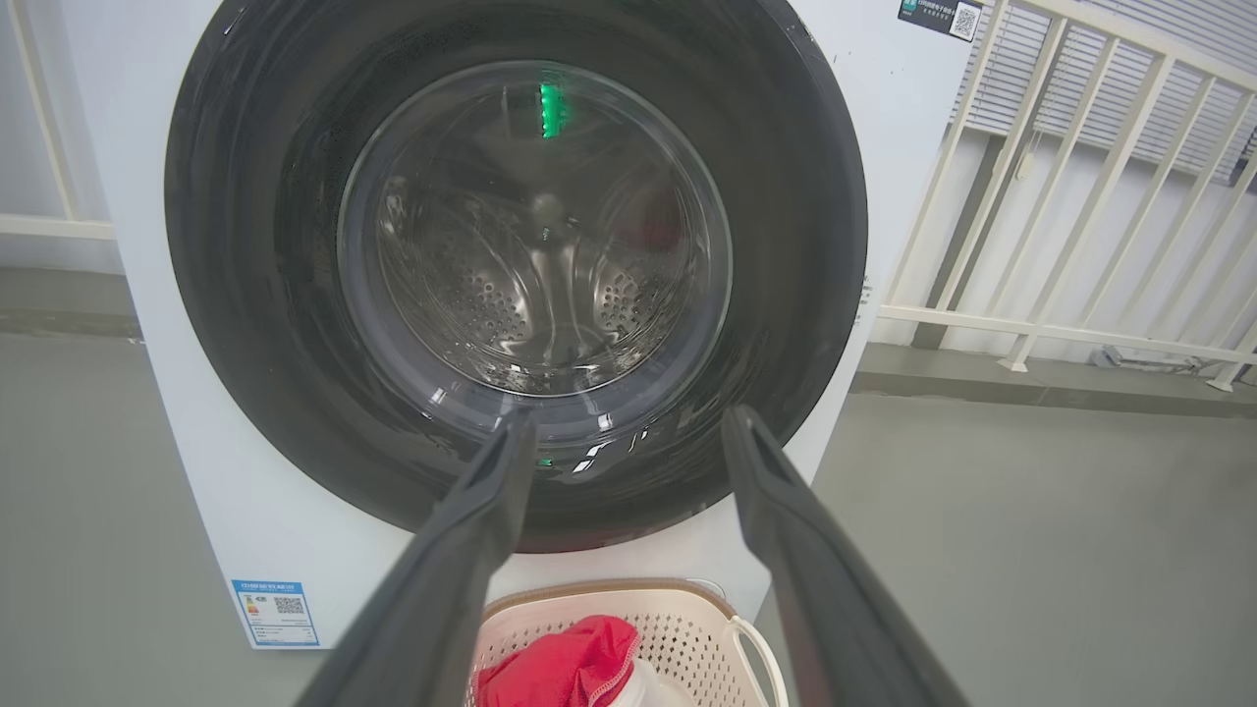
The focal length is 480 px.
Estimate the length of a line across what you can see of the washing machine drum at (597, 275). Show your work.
Actual size ≈ 46.9 cm
Endpoints: (176, 275), (861, 275)
Size in pixels = 861 - 176 = 685 px
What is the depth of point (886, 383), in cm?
143.9
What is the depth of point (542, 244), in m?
0.40
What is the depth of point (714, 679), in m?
0.50
